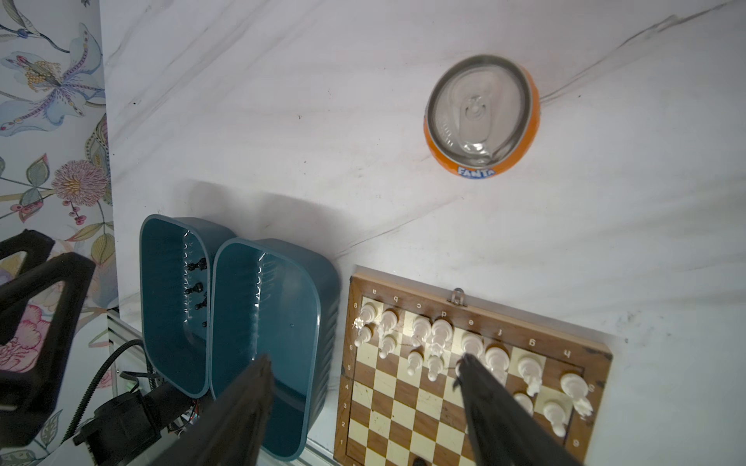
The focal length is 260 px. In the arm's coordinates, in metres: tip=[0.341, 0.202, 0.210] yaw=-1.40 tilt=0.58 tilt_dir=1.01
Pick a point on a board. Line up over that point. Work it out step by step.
Board: at (400, 413)
Spot straight below the gripper: (442, 255)
Offset right in the picture ≈ -0.040 m
Offset up in the picture ≈ -0.172 m
Picture right, in the arm's axes = (cos(yaw), sin(yaw)) = (cos(-1.40), sin(-1.40)) = (0.170, -0.985)
Picture up, in the arm's axes = (-sin(yaw), cos(yaw)) = (0.985, 0.170)
Move = offset right × picture right + offset up × picture up = -0.040 × (0.170, -0.985) + (-0.172) × (0.985, 0.170) = (-0.176, 0.010) m
New position = tip + move = (0.341, 0.202) + (-0.176, 0.010) = (0.165, 0.212) m
Distance to move = √((-0.176)² + 0.010²) = 0.176 m
Lined up already (within 0.02 m)? 0.176 ≥ 0.02, so no
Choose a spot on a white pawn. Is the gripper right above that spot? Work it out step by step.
White pawn: at (573, 385)
Spot straight below the gripper: (442, 255)
Offset right in the picture ≈ 0.109 m
Offset up in the picture ≈ -0.086 m
Picture right, in the arm's axes = (cos(yaw), sin(yaw)) = (cos(-1.40), sin(-1.40)) = (0.170, -0.985)
Picture up, in the arm's axes = (-sin(yaw), cos(yaw)) = (0.985, 0.170)
Move = offset right × picture right + offset up × picture up = 0.109 × (0.170, -0.985) + (-0.086) × (0.985, 0.170) = (-0.066, -0.122) m
New position = tip + move = (0.341, 0.202) + (-0.066, -0.122) = (0.275, 0.080) m
Distance to move = √((-0.066)² + (-0.122)²) = 0.139 m
Lined up (within 0.02 m)? 0.139 ≥ 0.02, so no
